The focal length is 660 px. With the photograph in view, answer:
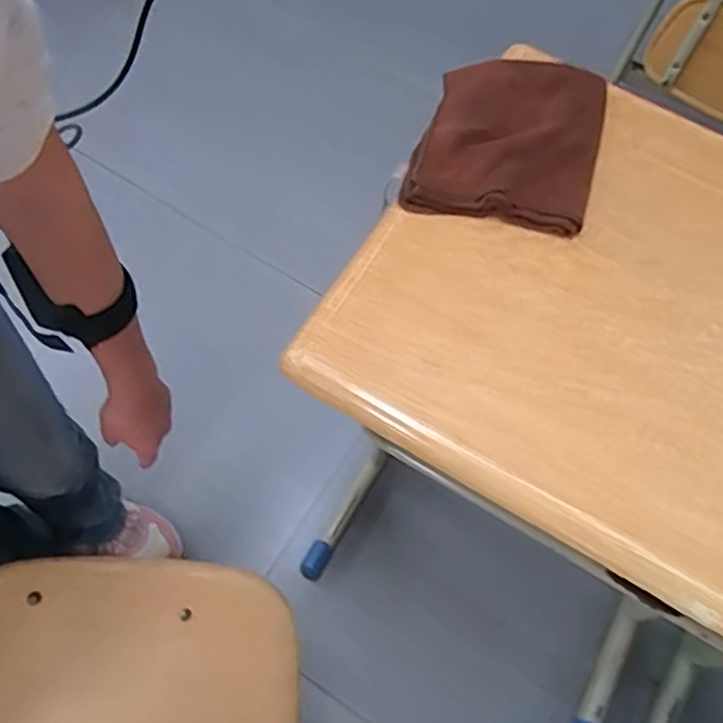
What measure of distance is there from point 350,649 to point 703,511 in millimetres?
798

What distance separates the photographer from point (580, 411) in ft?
1.554

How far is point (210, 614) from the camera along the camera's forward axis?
725mm

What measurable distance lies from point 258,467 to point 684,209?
866mm

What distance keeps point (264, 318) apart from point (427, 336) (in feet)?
2.937

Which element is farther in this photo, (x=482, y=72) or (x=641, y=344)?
(x=482, y=72)

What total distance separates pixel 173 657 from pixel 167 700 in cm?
4.1

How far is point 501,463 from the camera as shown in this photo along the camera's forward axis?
1.493 feet

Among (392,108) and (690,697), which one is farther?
(392,108)

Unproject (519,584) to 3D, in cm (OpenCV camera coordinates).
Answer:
(26.6, 37.4, 111.2)

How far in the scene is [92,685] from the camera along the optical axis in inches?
26.42

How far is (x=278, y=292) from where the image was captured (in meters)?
1.384

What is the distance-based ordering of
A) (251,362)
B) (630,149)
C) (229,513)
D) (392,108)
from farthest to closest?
(392,108)
(251,362)
(229,513)
(630,149)

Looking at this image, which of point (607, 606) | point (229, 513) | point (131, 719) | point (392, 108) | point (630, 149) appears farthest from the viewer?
point (392, 108)

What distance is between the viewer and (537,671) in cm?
107.9

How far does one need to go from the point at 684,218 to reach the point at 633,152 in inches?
2.93

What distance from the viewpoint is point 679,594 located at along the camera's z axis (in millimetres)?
431

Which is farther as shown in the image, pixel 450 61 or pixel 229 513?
pixel 450 61

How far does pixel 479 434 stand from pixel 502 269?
14.5cm

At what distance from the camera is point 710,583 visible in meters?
0.433

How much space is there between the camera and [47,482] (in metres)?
0.761

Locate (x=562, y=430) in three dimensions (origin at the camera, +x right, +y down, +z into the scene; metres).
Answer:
(0.142, 0.049, 0.466)

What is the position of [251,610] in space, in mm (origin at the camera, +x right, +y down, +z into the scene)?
(-123, 277, 737)
